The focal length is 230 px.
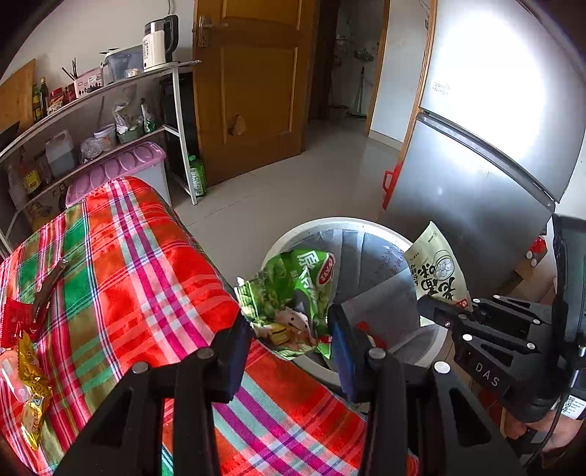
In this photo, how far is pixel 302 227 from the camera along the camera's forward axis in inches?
12.12

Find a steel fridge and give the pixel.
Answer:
(475, 182)

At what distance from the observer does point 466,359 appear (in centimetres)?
8.5

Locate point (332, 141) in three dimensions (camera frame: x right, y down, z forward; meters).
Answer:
(0.391, -1.023, 1.880)

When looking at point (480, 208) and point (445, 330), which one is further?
point (480, 208)

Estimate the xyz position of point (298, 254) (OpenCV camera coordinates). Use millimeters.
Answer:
(4, 1, 116)

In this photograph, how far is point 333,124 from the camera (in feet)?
7.722

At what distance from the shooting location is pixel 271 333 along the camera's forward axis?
9.8 cm

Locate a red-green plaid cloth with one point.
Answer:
(128,279)

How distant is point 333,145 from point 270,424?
203.7 centimetres

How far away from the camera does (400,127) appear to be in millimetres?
1853

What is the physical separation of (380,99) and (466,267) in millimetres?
2100

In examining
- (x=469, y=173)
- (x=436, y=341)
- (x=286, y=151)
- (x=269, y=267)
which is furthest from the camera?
(x=286, y=151)

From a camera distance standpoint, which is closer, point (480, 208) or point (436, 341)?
point (436, 341)

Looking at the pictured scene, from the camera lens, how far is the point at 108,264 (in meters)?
0.183

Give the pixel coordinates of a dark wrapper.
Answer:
(49,284)

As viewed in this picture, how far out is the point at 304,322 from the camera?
9.7 cm

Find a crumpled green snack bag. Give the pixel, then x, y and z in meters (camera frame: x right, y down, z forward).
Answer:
(289, 293), at (0.000, 0.019, 0.104)

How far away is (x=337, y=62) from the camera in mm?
2128

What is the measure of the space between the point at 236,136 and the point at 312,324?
1.252m

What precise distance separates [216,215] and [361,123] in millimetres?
2556

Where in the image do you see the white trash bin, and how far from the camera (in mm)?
(330, 225), 324 mm
